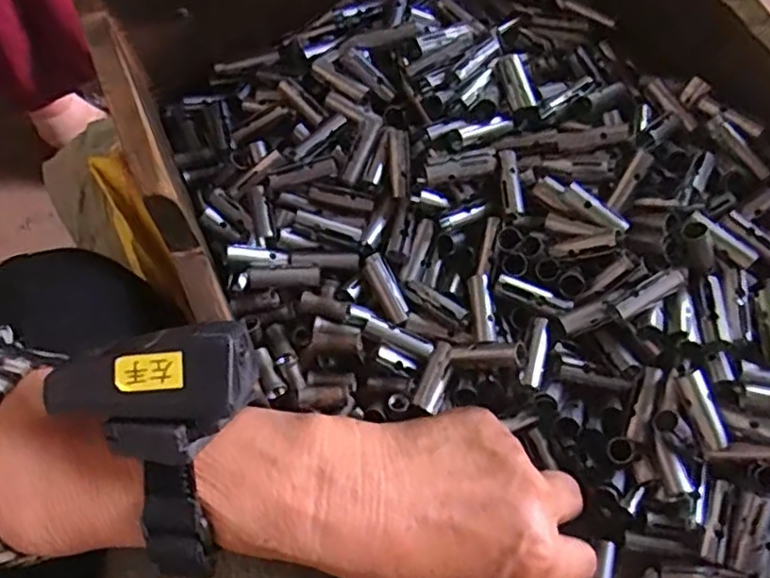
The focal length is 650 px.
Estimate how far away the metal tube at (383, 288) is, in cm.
34.8
